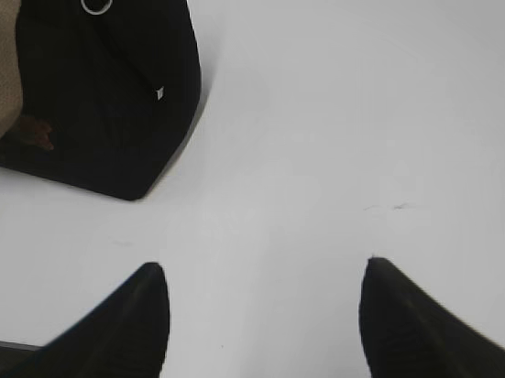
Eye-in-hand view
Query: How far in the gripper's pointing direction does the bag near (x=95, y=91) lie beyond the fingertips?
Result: About 0.24 m, forward only.
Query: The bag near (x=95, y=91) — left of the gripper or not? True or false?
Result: True
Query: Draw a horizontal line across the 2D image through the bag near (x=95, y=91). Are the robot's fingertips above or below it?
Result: In the 2D image, the robot's fingertips are below the bag near (x=95, y=91).
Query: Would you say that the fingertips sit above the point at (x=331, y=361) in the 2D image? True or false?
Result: True.
